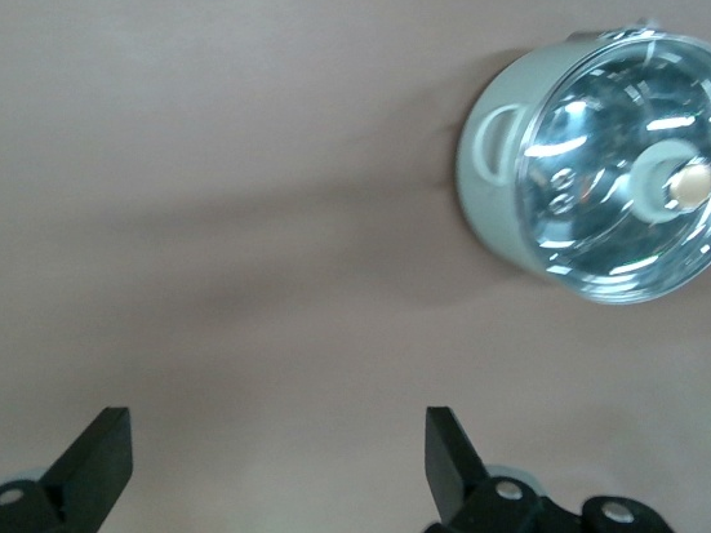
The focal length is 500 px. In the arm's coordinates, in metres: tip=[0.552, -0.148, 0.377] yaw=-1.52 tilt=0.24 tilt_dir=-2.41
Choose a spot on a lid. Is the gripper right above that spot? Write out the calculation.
Lid: at (618, 183)
Going straight down, the gripper lands at: (245, 191)
Offset right in the image ≈ 0.328 m
Offset up in the image ≈ 0.018 m
Image right, in the arm's axes = (cos(yaw), sin(yaw)) = (cos(-1.52), sin(-1.52)) = (0.051, -0.999)
Image up, in the arm's axes = (-sin(yaw), cos(yaw)) = (0.999, 0.051)
Move = offset right × image right + offset up × image up = 0.328 × (0.051, -0.999) + 0.018 × (0.999, 0.051) = (0.035, -0.327) m
Target = tip + move = (0.552, -0.148) + (0.035, -0.327) = (0.587, -0.475) m
Distance to move = √(0.035² + (-0.327)²) = 0.329 m
Lined up (within 0.02 m)? 0.329 ≥ 0.02, so no
